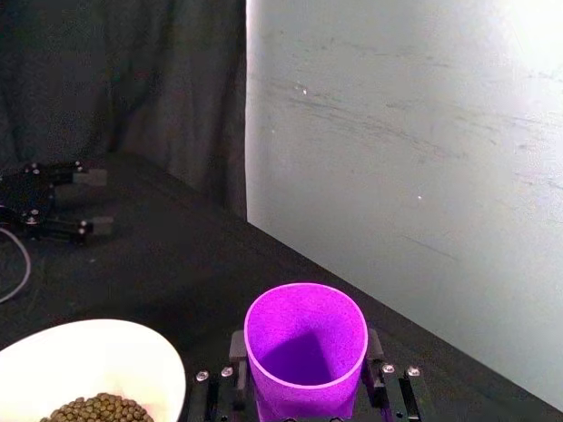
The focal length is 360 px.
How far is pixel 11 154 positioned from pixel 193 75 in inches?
16.53

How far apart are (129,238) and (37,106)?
406mm

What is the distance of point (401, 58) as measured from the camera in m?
0.643

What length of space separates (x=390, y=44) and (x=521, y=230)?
391mm

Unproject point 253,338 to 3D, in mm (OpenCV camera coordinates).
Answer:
(-12, 57, 158)

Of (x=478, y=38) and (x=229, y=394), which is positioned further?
(x=478, y=38)

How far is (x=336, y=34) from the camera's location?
2.366ft

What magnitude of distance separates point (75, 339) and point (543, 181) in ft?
2.078

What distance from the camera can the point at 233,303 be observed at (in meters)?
0.417

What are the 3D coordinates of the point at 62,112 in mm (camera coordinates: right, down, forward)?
(-456, -206, 735)

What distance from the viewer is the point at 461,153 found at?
612 millimetres

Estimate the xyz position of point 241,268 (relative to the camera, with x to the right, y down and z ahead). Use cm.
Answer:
(-5.3, 7.7, 47.8)

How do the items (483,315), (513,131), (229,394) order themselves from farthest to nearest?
(483,315) > (513,131) > (229,394)

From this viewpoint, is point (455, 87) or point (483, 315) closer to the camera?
point (455, 87)

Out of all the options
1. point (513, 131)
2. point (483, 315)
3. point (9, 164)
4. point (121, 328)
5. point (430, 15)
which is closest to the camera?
point (121, 328)

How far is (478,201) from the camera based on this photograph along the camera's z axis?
611 millimetres

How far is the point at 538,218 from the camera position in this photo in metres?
0.557

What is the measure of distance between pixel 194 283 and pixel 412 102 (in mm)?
494

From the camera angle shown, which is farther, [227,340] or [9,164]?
[9,164]

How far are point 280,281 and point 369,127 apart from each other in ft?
1.340

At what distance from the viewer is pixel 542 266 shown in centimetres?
56.9

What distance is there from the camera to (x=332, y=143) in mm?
789

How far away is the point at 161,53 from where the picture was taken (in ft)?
2.639
